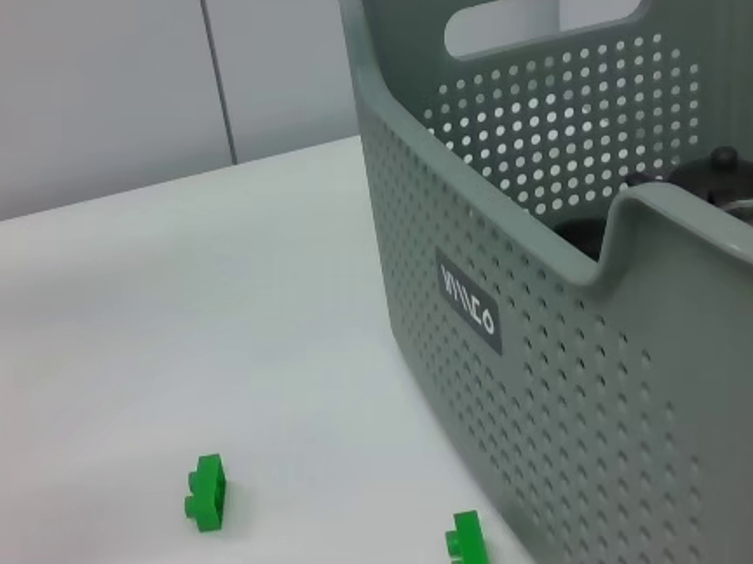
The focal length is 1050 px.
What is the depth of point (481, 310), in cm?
36.5
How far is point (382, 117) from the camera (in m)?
0.41
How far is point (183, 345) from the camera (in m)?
0.56
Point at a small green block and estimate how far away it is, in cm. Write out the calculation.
Location: (206, 503)
Endpoints: (205, 456), (205, 531)
Span in the image = 531 - 456 = 75 px
Physical span ≈ 3.2 cm
Depth = focal length · physical span / span in the image = 1050 · 3.2 / 75 = 44.8 cm
